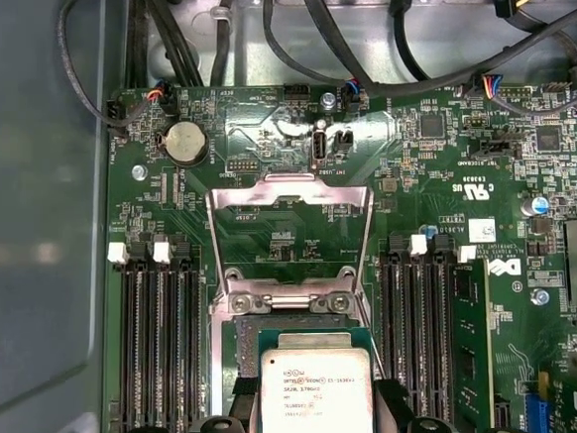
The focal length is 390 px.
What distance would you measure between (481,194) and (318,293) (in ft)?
0.309

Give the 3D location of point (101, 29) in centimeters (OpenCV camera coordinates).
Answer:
(-9.3, -9.3, 19.5)

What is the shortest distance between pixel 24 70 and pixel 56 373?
0.115 m

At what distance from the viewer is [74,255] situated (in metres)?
0.170

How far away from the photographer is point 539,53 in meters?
0.215

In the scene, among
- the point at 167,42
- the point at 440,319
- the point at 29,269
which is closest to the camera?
the point at 29,269

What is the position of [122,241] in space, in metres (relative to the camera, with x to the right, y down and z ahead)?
(-0.082, 0.012, 0.192)

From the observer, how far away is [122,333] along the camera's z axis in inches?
7.25

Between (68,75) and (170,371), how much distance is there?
13.7cm

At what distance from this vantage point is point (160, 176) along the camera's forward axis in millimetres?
196

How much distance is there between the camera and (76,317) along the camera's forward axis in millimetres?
169

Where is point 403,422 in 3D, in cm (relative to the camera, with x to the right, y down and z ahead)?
(3.4, 6.0, 11.2)

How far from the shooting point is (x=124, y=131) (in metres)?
0.196

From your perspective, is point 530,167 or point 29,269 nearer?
point 29,269

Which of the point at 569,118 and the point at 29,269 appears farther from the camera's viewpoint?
the point at 569,118

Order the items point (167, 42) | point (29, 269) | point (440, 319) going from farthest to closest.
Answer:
point (167, 42) → point (440, 319) → point (29, 269)

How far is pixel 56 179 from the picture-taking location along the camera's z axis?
15.8cm

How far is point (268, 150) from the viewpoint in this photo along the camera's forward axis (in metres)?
0.197

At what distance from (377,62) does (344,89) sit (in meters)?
0.033

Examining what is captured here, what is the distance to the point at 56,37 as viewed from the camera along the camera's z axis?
0.523ft

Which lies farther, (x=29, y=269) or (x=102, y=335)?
(x=102, y=335)

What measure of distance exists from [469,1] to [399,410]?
0.712 feet
